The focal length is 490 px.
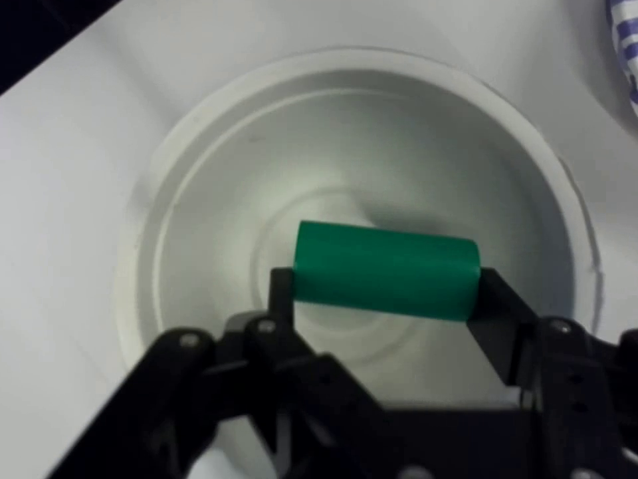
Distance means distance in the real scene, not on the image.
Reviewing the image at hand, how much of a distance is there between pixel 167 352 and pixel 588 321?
13.3 cm

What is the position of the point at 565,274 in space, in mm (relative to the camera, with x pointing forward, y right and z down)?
(165, 80, 11)

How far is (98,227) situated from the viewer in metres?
0.215

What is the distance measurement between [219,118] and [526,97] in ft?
0.455

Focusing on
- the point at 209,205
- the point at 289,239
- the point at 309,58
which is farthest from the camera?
the point at 289,239

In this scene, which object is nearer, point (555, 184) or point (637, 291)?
point (555, 184)

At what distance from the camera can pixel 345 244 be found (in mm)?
166

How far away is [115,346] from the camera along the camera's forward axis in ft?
0.703

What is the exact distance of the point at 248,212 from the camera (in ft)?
0.671

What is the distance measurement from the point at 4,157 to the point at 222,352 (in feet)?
0.545

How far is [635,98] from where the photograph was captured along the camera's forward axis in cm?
18.8

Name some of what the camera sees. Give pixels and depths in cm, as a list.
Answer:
- white bowl (353,130): 18.4 cm
- green cylinder (387,269): 16.3 cm

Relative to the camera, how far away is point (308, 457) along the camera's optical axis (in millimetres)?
86

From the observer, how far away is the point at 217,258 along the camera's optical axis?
0.201 m

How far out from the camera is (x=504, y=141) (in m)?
0.164

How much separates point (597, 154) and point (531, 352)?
0.140 metres

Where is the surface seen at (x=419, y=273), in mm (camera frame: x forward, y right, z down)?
(162, 33, 11)

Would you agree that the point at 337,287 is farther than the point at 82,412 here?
No
